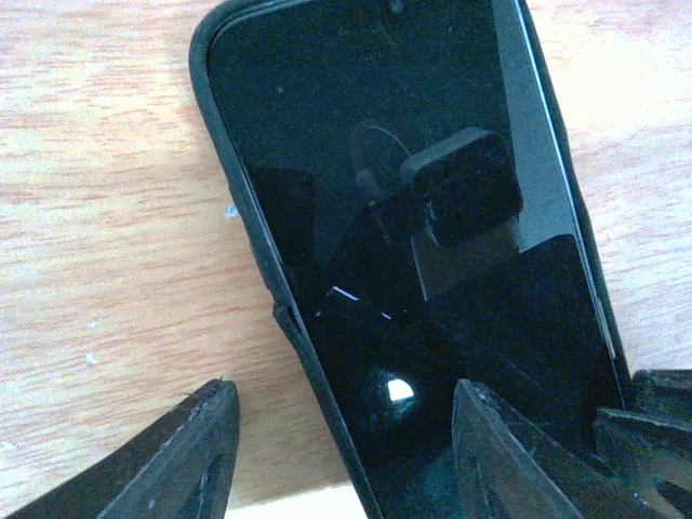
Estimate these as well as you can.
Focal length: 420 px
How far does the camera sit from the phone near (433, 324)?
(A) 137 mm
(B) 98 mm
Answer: (B)
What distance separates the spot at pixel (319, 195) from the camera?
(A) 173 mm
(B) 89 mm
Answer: (B)
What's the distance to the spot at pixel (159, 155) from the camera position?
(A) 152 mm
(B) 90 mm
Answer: (B)
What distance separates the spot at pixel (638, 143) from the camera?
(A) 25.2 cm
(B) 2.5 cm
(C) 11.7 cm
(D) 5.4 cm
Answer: (C)
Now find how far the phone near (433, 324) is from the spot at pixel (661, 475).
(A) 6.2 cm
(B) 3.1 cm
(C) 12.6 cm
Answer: (A)
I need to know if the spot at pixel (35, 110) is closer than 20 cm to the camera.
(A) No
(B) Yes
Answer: (B)
